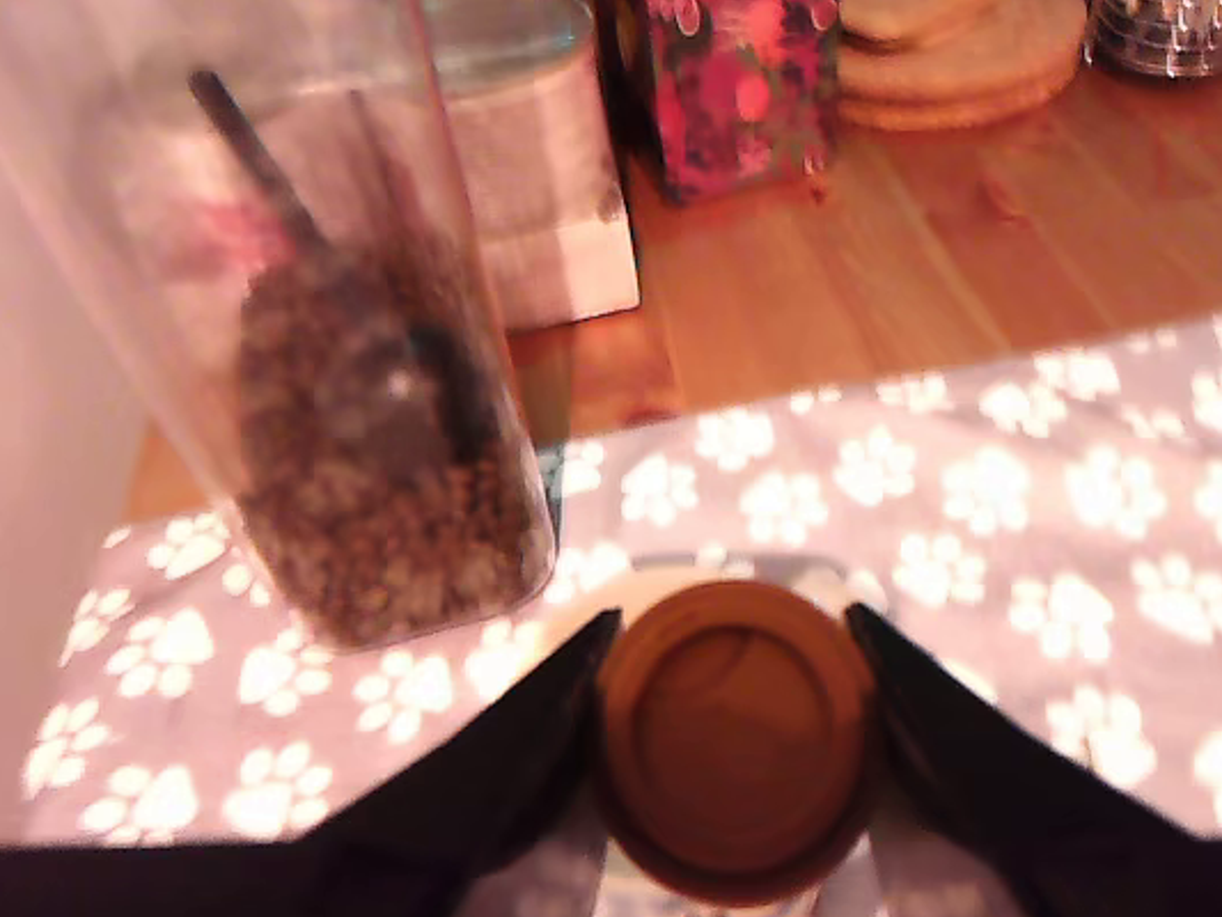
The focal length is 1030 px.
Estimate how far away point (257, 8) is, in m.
0.217
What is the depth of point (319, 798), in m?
0.315
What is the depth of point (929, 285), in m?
0.471
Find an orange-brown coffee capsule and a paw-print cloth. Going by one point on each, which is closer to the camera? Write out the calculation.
Orange-brown coffee capsule: pixel (734, 723), depth ≈ 10.4 cm
Paw-print cloth: pixel (1094, 539), depth ≈ 35.6 cm
Depths: 10.4 < 35.6
Closer to the camera: orange-brown coffee capsule
